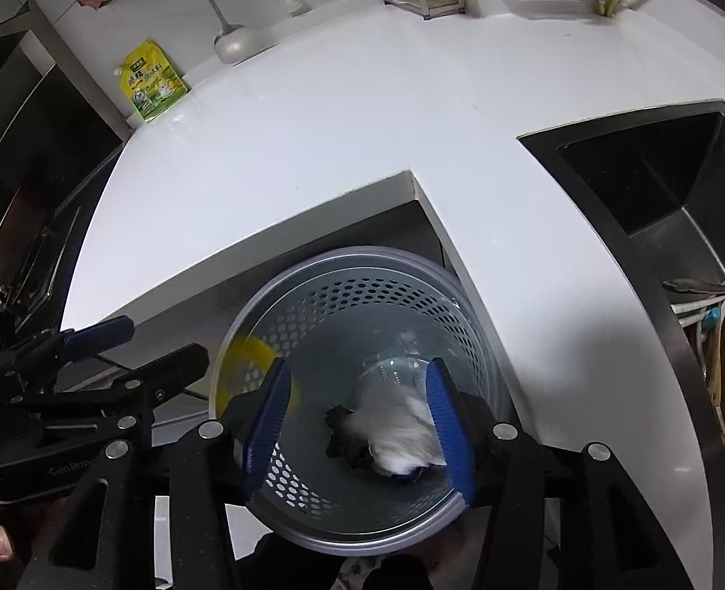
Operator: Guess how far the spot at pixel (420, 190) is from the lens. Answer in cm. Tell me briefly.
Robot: I'd say 23.8 cm.
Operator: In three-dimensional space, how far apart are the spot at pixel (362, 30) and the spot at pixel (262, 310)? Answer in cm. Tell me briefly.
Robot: Around 50.5 cm, point to point.
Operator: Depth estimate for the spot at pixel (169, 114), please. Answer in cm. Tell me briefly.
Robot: 53.2 cm.
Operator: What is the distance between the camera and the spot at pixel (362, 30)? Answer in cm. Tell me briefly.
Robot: Approximately 43.9 cm.
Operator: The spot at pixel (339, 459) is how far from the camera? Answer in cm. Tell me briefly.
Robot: The spot at pixel (339, 459) sits about 41.4 cm away.
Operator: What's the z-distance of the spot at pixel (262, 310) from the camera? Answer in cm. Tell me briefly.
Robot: Roughly 32.0 cm from the viewpoint.
